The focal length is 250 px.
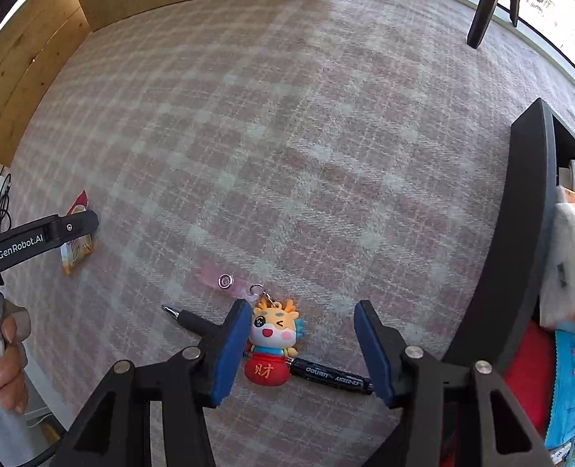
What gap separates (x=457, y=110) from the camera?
139mm

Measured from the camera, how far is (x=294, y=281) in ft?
0.447

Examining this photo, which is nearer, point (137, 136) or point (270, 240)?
point (270, 240)

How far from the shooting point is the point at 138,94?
0.187 meters

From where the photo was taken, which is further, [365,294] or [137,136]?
[137,136]

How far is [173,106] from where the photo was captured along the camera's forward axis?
174mm

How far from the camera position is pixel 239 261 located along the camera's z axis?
14.3 cm

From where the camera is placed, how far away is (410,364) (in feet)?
0.216

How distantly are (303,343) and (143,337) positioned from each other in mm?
113

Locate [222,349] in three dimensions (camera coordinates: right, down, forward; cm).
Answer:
(-2.3, 4.0, 7.8)

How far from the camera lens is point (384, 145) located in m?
0.142

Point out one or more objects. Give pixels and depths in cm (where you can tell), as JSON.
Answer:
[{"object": "black pen", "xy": [330, 375], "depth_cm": 11.5}, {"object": "dragon keychain", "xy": [271, 343], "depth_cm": 11.2}, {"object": "black container", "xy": [531, 230]}]

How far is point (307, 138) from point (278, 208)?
5.0cm

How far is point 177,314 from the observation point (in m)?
0.138

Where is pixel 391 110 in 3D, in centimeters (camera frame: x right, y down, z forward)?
(7.1, -8.6, 14.6)

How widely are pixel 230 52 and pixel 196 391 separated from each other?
0.798ft

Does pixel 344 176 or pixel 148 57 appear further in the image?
pixel 148 57

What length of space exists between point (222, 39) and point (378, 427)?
1.129 feet
